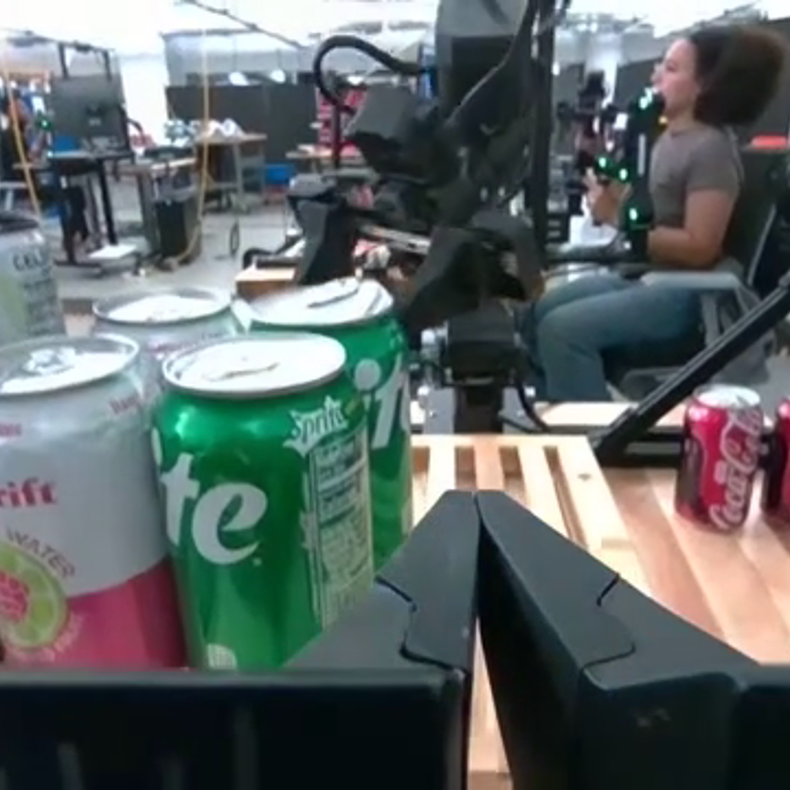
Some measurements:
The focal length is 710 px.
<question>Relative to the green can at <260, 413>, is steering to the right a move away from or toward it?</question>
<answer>away from</answer>
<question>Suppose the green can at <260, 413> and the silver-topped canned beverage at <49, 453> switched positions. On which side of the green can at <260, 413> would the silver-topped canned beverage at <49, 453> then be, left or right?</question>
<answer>right</answer>
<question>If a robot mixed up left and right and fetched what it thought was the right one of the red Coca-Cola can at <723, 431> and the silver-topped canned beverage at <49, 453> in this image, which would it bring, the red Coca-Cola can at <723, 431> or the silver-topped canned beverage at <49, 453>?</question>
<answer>the silver-topped canned beverage</answer>
